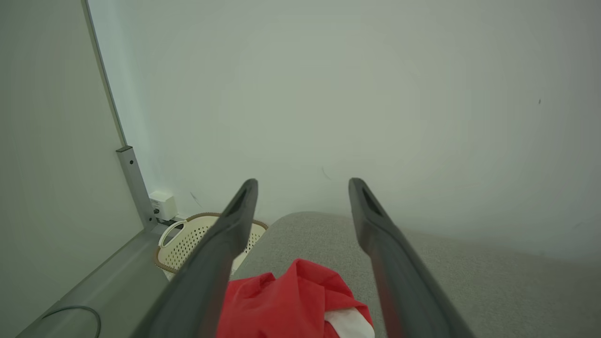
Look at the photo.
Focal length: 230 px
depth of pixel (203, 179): 682 mm
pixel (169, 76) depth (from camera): 603 mm
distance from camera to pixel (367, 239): 78 mm
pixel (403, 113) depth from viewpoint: 452 mm
